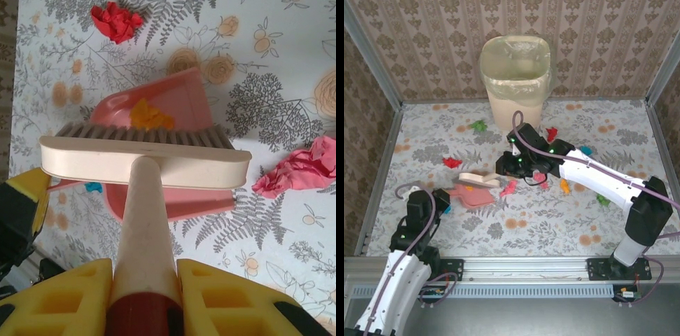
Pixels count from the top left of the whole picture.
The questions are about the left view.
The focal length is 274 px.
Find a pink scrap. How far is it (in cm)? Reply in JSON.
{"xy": [313, 164], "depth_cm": 21.2}
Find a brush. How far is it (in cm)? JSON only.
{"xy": [145, 161], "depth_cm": 17.5}
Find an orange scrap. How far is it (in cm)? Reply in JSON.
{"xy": [148, 114], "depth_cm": 28.5}
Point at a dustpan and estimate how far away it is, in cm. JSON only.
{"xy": [187, 91], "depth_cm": 28.1}
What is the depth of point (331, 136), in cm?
21.4
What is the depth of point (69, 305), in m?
0.075
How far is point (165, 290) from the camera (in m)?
0.076
